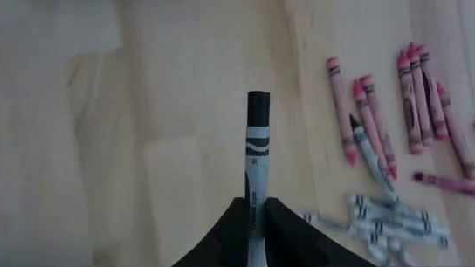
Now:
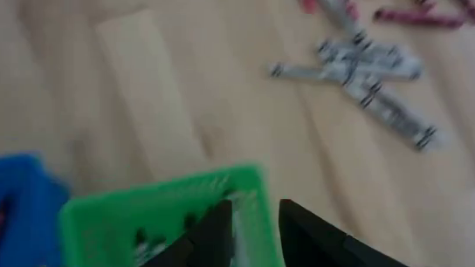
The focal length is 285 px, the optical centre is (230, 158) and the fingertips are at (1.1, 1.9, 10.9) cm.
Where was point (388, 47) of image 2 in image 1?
[419, 215]
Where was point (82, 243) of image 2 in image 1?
out of view
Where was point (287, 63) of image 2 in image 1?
[316, 215]
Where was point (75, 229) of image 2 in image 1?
out of view
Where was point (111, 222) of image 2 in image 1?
out of view
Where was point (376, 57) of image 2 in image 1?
[406, 223]
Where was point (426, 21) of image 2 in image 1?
[466, 191]
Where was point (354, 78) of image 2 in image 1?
[379, 241]
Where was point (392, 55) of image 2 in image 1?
[422, 223]
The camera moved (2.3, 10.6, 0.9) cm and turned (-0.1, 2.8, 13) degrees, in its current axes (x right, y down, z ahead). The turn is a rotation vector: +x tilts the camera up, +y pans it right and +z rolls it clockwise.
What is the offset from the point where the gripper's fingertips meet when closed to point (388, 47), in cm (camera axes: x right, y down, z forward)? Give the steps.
In image 1: (419, 215)
Lens distortion: small
Corrected for the turn = (419, 215) rotated by (0.1, -2.8, -13) degrees = (407, 172)
Shift in y = 172 - 47 = 125 px
Pixels from centre = 172 - 158 = 14 px
Depth = (focal length * move down - pixels from centre * move ahead) / shift = (285 * 10.6 - 14 * 0.9) / 125 = (3021 - 12.6) / 125 = 3008.4 / 125 = 24.1 cm
Right of the camera ~ 13.5 cm
Down from the camera ~ -9.5 cm
From the fingertips = (right, down, depth) - fingertips = (13.5, -9.5, 24.1) - (1.1, 1.9, 10.9) = (12.4, -11.4, 13.2) cm
Between the fingers? no
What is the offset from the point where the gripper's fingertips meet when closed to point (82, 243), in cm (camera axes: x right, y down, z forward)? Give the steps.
In image 1: out of view, so can't triangulate
Estimated depth ~ 15.8 cm
Right of the camera = (x - centre x) * depth / focal length = (82 - 230) * 15.8 / 285 = -8.2 cm
Down from the camera = (y - centre y) * depth / focal length = (243 - 158) * 15.8 / 285 = 4.7 cm
From the fingertips = (right, down, depth) - fingertips = (-8.2, 4.7, 15.8) - (1.1, 1.9, 10.9) = (-9.3, 2.8, 4.9) cm
Between the fingers? no
